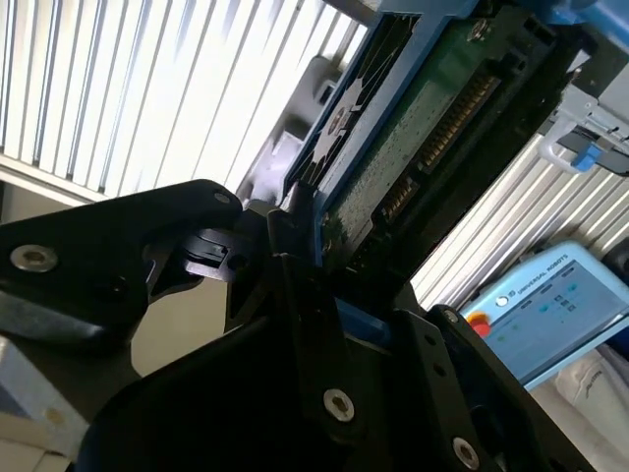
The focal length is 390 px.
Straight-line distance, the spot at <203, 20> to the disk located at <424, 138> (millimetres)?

386

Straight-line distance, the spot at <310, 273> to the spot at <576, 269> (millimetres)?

568

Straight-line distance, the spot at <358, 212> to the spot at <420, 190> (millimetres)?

21

